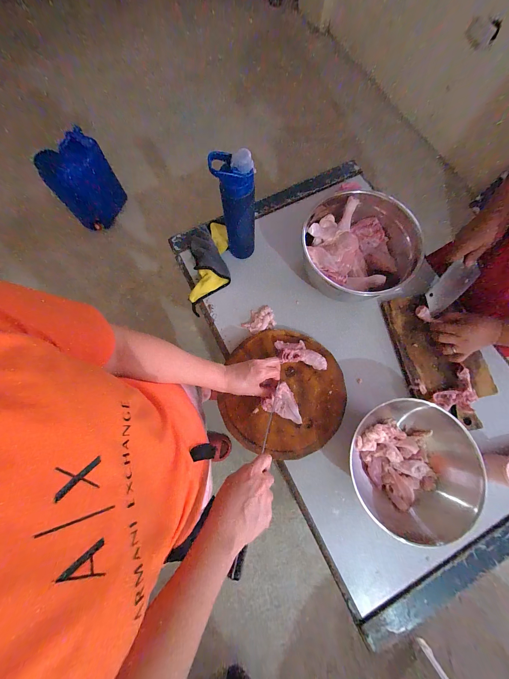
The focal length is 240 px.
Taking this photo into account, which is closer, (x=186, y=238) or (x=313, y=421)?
(x=313, y=421)

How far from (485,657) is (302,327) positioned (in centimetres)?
153.4

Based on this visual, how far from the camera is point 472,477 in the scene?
37.4 centimetres

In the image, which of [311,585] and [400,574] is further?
[311,585]

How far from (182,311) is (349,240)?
1.064 m

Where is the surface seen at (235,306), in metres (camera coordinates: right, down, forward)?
(-0.049, -0.085, 0.623)

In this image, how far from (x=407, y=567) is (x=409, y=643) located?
0.943 meters

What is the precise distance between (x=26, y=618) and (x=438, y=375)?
681 millimetres

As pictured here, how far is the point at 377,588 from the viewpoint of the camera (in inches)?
18.09

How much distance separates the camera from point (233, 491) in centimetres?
35.4

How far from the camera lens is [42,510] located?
15.8cm

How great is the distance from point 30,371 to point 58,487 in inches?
3.43

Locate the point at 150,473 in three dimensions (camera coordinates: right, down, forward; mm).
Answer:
(-107, 138, 246)

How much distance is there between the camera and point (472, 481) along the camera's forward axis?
37.1 cm

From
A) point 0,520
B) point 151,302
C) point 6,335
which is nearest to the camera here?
point 0,520

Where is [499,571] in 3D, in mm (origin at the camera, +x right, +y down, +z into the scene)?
(1059, 1002, 1035)

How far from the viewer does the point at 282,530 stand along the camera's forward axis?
42.27 inches

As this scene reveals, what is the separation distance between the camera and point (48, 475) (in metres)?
0.166

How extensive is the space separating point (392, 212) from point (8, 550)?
0.726m

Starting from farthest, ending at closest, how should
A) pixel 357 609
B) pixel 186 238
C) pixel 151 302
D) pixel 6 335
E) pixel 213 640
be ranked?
pixel 151 302 → pixel 213 640 → pixel 186 238 → pixel 357 609 → pixel 6 335

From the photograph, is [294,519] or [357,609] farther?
[294,519]

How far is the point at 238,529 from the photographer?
0.327 m

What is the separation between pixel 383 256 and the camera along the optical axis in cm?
57.9
